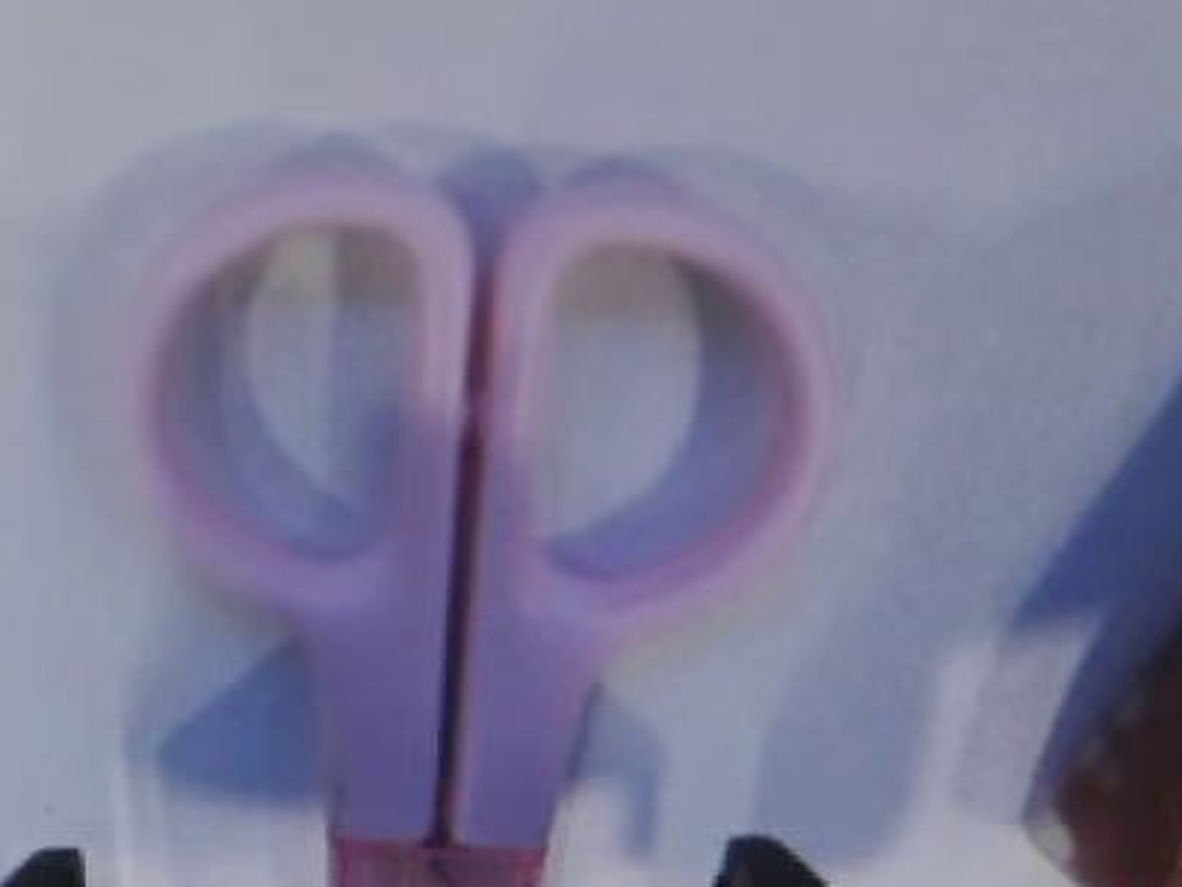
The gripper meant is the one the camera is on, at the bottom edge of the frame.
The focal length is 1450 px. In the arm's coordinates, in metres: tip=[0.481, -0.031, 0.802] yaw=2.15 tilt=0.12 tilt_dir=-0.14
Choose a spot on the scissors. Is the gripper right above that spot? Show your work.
Scissors: at (474, 666)
Going straight down, the gripper lands at: (392, 875)
Gap right in the image ≈ 0.006 m
Gap up in the image ≈ 0.019 m
Image right, in the arm's axes = (cos(yaw), sin(yaw)) = (cos(2.15), sin(2.15)) = (-0.547, 0.837)
Image up, in the arm's axes = (-sin(yaw), cos(yaw)) = (-0.837, -0.547)
Move = gap right × image right + gap up × image up = 0.006 × (-0.547, 0.837) + 0.019 × (-0.837, -0.547) = (-0.019, -0.005) m
New position = tip + move = (0.481, -0.031) + (-0.019, -0.005) = (0.462, -0.036) m
Distance to move = √((-0.019)² + (-0.005)²) = 0.01965 m
Lined up (within 0.02 m)? 0.01965 < 0.02, so yes
